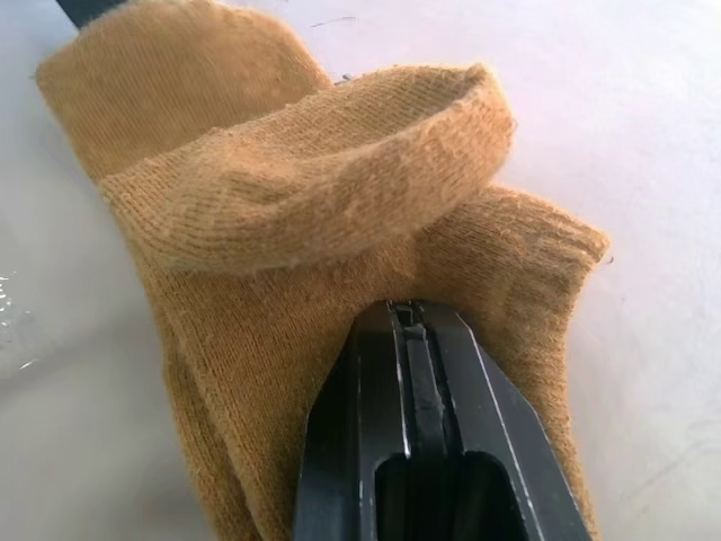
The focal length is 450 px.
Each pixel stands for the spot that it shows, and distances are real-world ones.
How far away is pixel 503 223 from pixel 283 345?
0.163 ft

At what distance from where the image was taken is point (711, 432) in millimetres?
94

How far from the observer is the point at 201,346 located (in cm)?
8.0

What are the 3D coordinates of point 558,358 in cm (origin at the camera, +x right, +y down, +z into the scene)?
(3.8, 1.7, 8.2)

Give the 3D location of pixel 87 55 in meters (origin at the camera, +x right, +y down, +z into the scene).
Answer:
(-0.068, -0.055, 0.112)

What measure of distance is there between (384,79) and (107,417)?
0.292 feet

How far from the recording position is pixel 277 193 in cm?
6.8

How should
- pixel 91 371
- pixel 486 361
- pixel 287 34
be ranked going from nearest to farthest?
pixel 486 361
pixel 91 371
pixel 287 34

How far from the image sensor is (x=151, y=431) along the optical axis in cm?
8.7

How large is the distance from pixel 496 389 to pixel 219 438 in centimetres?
4.8

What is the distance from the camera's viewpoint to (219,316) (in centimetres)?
8.1

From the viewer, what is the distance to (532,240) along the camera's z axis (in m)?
0.088

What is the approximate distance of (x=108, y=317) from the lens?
10.0cm

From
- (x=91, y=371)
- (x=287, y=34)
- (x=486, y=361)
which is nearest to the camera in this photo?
(x=486, y=361)

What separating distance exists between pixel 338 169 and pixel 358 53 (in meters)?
0.113

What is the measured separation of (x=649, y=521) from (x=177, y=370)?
0.309 ft

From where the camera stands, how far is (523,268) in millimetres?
88

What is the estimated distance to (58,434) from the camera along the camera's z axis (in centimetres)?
8.9

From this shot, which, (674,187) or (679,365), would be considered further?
(674,187)

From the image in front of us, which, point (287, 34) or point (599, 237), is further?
point (287, 34)

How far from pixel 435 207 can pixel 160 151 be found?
71 millimetres

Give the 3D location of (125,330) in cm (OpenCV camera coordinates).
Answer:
(-5.0, 1.4, 9.8)

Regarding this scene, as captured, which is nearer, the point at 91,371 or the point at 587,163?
the point at 91,371
